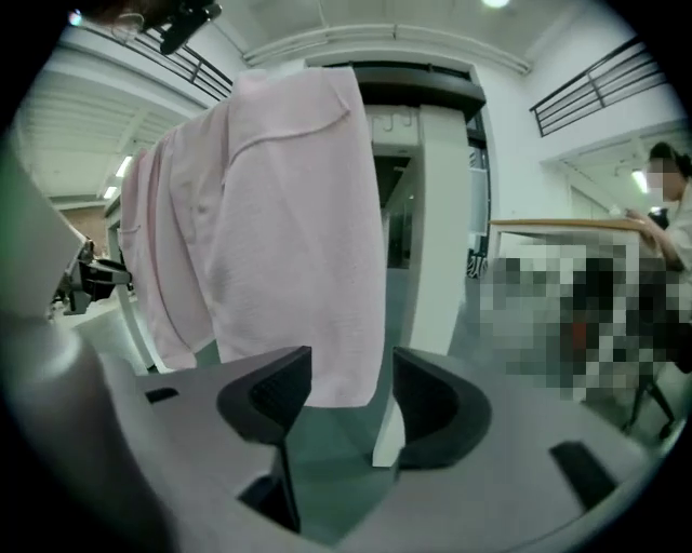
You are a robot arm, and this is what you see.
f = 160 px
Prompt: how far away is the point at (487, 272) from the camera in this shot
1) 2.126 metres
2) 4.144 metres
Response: 1)

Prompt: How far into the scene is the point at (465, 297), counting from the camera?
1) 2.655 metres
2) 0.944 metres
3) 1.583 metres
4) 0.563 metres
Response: 3)

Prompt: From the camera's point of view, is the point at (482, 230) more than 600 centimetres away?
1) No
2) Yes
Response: 1)

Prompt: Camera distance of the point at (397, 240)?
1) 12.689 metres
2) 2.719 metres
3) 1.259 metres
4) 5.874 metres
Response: 2)

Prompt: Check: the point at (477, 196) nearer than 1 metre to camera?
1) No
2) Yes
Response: 1)

